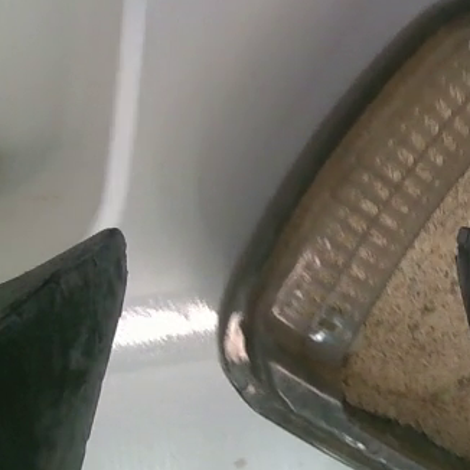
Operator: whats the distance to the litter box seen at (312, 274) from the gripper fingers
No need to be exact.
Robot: Approximately 5 in.
